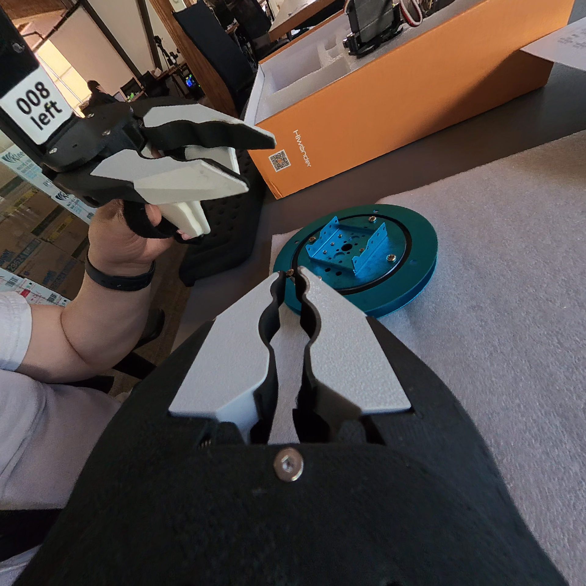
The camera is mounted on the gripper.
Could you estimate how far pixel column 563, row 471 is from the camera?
From the lens, pixel column 563, row 471 is about 0.10 metres away.

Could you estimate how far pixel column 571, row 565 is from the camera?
From the lens, pixel column 571, row 565 is about 0.08 metres away.

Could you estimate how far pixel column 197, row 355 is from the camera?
From the lens, pixel column 197, row 355 is about 0.08 metres away.

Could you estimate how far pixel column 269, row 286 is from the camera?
From the lens, pixel column 269, row 286 is about 0.11 metres away.

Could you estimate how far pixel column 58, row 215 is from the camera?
From the lens, pixel column 58, row 215 is about 2.05 metres away.

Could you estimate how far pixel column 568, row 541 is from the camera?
From the lens, pixel column 568, row 541 is about 0.09 metres away.

